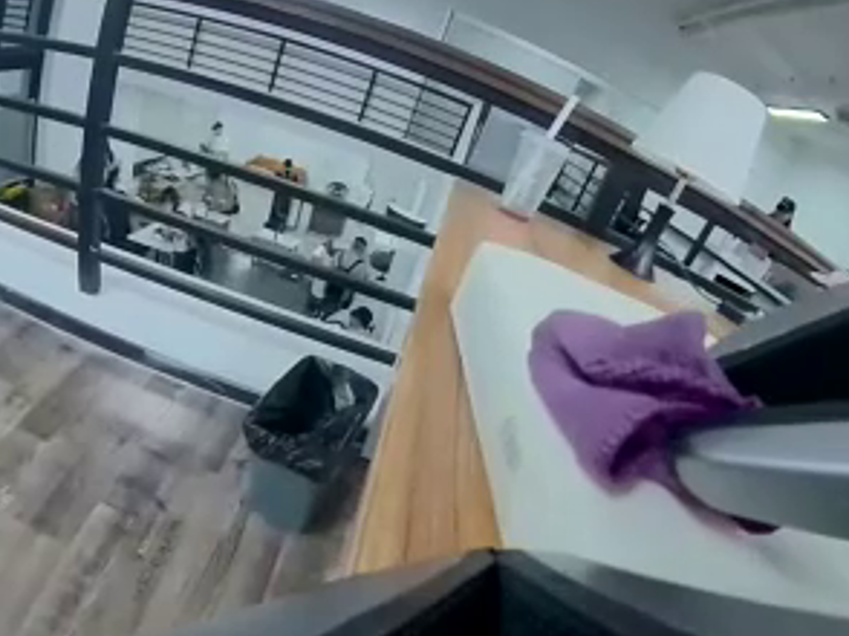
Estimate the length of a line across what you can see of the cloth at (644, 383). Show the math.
True size ≈ 5.2 cm
Opposite edges: (565, 436), (705, 344)
Size in the image = √((705 − 565)² + (436 − 344)²) = 168 px
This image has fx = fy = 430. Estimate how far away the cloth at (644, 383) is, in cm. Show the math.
Depth = focal length × true size / size in the image = 430 × 5.2 / 168 = 13.3 cm
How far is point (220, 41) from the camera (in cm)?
485.9
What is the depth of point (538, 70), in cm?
536.0
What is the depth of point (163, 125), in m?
4.543
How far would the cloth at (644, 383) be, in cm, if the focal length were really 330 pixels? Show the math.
Depth = focal length × true size / size in the image = 330 × 5.2 / 168 = 10.2 cm
